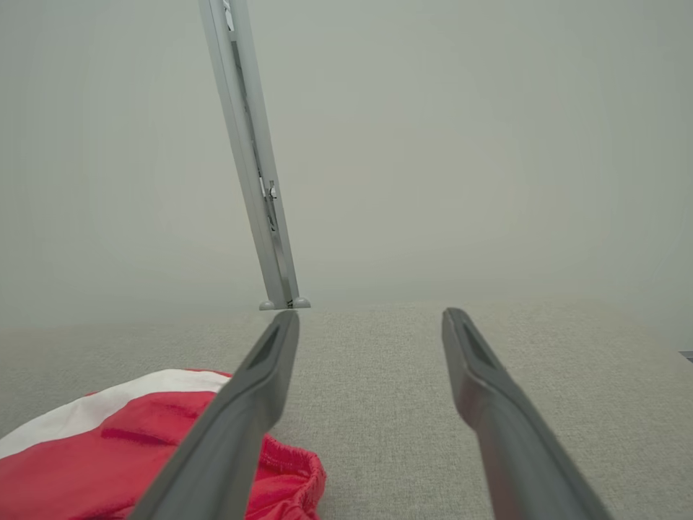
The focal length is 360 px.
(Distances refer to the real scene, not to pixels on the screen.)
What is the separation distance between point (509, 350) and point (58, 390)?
0.47m

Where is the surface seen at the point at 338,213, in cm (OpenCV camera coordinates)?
(-1.5, -9.2, 72.9)

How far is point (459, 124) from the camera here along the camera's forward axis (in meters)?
0.64

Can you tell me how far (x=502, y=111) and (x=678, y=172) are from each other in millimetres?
339

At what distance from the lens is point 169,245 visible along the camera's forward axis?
782 millimetres

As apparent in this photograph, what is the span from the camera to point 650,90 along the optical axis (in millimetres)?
570

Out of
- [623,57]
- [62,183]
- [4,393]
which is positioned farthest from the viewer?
[62,183]

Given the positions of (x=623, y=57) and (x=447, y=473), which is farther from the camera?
(x=623, y=57)

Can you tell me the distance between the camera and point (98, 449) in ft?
0.79

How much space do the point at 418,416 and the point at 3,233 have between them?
991 mm

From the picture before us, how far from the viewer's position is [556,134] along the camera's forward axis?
0.62m

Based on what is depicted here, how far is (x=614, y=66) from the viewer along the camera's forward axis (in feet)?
1.86

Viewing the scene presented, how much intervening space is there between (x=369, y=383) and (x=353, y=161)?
1.542ft

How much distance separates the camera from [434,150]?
0.66 meters

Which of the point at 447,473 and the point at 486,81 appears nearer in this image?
the point at 447,473

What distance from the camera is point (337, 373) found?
1.130 feet

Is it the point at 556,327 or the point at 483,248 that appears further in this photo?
the point at 483,248

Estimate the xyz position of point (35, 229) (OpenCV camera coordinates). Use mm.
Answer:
(-676, -66, 797)

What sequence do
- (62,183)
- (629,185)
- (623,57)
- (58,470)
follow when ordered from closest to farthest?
(58,470)
(623,57)
(629,185)
(62,183)

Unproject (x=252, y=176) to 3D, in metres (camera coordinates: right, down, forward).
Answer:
(-0.183, -0.161, 0.719)

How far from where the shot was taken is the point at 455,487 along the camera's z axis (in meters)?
0.22

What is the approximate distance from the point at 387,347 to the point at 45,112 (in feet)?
2.57

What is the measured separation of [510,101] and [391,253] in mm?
346
